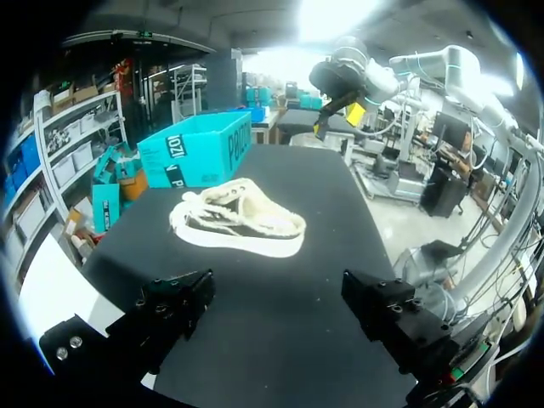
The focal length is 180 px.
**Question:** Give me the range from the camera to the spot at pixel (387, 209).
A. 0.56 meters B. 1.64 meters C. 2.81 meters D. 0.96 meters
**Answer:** B

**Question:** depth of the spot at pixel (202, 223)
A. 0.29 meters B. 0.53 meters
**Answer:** A

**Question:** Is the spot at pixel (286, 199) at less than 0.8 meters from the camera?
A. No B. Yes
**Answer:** B

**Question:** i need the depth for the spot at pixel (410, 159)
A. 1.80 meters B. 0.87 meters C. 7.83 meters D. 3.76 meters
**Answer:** A

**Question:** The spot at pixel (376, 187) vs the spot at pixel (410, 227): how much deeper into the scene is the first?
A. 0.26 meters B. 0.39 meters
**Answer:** B

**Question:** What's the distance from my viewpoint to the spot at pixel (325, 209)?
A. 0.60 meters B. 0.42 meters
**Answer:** B

